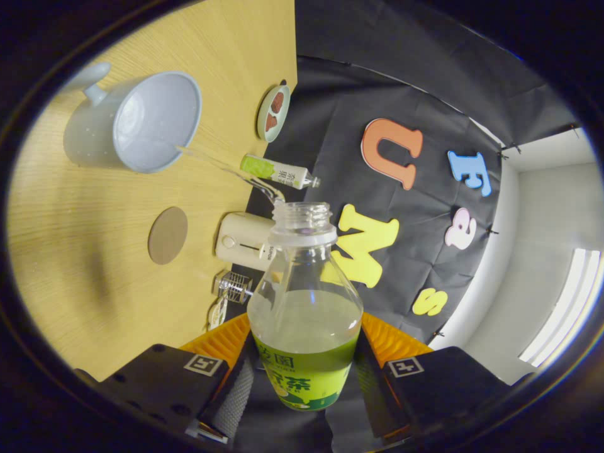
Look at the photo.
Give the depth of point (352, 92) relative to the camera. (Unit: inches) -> 25.3 in
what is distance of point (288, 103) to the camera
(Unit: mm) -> 571 mm
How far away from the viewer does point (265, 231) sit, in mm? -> 477 mm
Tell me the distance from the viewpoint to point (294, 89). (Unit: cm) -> 63.0 cm
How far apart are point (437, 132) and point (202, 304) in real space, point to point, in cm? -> 128.9 cm
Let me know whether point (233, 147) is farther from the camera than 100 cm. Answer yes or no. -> no
